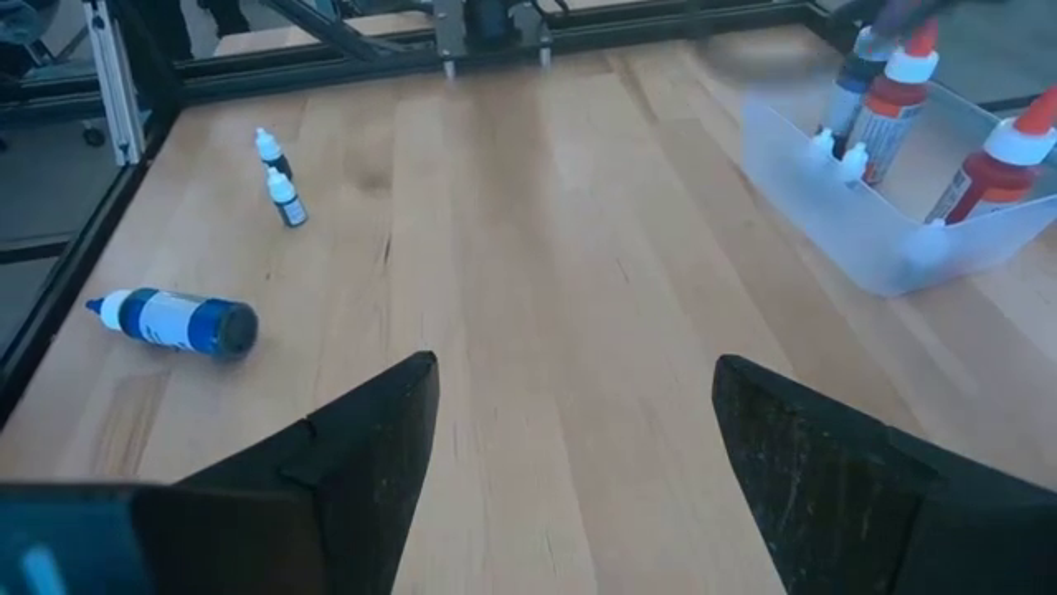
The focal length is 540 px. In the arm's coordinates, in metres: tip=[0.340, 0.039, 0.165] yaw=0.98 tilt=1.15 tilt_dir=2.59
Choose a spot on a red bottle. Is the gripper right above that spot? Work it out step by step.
Red bottle: pixel (996, 176)
Where the gripper would land: below the picture
Gap right in the picture ≈ 0.248 m
Gap up in the picture ≈ 0.195 m
Picture right, in the arm's axes = (cos(yaw), sin(yaw)) = (cos(0.98), sin(0.98)) = (0.557, 0.830)
Picture up, in the arm's axes = (-sin(yaw), cos(yaw)) = (-0.830, 0.557)
Move = gap right × picture right + gap up × picture up = 0.248 × (0.557, 0.830) + 0.195 × (-0.830, 0.557) = (-0.024, 0.314) m
Target = tip + move = (0.340, 0.039) + (-0.024, 0.314) = (0.316, 0.353) m
Length of the move = √((-0.024)² + 0.314²) = 0.315 m
Lined up (within 0.02 m)? 0.315 ≥ 0.02, so no
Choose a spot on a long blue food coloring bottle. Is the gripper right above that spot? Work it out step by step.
Long blue food coloring bottle: pixel (207, 324)
Where the gripper would land: below the picture
Gap right in the picture ≈ -0.216 m
Gap up in the picture ≈ 0.151 m
Picture right, in the arm's axes = (cos(yaw), sin(yaw)) = (cos(0.98), sin(0.98)) = (0.557, 0.830)
Picture up, in the arm's axes = (-sin(yaw), cos(yaw)) = (-0.830, 0.557)
Move = gap right × picture right + gap up × picture up = -0.216 × (0.557, 0.830) + 0.151 × (-0.830, 0.557) = (-0.246, -0.095) m
Target = tip + move = (0.340, 0.039) + (-0.246, -0.095) = (0.094, -0.056) m
Length of the move = √((-0.246)² + (-0.095)²) = 0.264 m
Lined up (within 0.02 m)? 0.264 ≥ 0.02, so no
